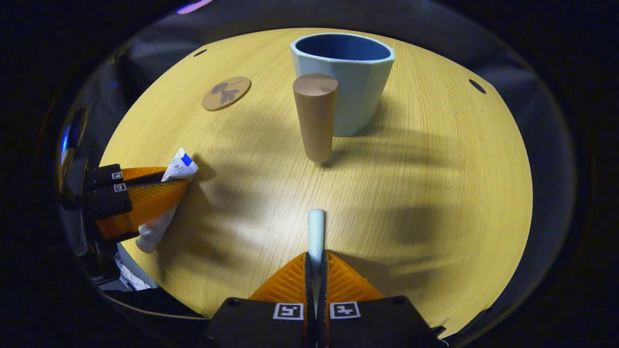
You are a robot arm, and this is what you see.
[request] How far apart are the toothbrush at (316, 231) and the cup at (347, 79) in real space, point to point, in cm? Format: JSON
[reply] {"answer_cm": 11.9}
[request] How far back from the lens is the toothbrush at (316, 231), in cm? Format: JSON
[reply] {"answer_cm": 12.1}
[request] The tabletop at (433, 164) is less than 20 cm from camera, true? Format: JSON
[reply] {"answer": true}
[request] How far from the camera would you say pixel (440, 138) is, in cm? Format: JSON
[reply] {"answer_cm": 14.5}
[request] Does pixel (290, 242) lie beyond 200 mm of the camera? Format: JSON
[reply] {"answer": false}
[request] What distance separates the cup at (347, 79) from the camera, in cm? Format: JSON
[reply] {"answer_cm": 8.6}
